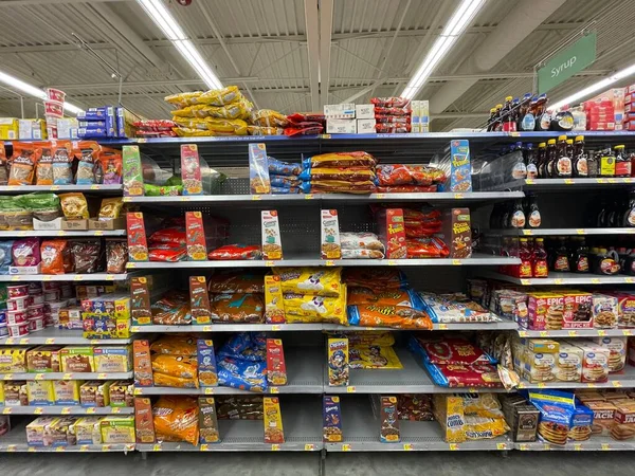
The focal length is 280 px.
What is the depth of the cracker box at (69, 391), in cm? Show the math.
Opposite edges: (52, 382), (83, 382)
Real span ≈ 23.6 cm
Span in the image = 83 − 52 = 31 px
Distance from the camera = focal length × real span ÷ span in the image = 280 × 23.6 ÷ 31 = 213.2 cm
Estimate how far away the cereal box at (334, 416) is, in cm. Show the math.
Opposite edges: (330, 395), (333, 442)
Real span ≈ 34.7 cm
Span in the image = √((333 − 330)² + (442 − 395)²) = 47 px
Distance from the camera = focal length × real span ÷ span in the image = 280 × 34.7 ÷ 47 = 206.7 cm
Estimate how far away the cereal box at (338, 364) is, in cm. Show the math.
Opposite edges: (337, 337), (338, 386)
Real span ≈ 35.1 cm
Span in the image = √((338 − 337)² + (386 − 337)²) = 49 px
Distance from the camera = focal length × real span ÷ span in the image = 280 × 35.1 ÷ 49 = 200.6 cm
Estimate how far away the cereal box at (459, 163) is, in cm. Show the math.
Opposite edges: (460, 139), (460, 192)
Real span ≈ 37.7 cm
Span in the image = 192 − 139 = 53 px
Distance from the camera = focal length × real span ÷ span in the image = 280 × 37.7 ÷ 53 = 199.2 cm
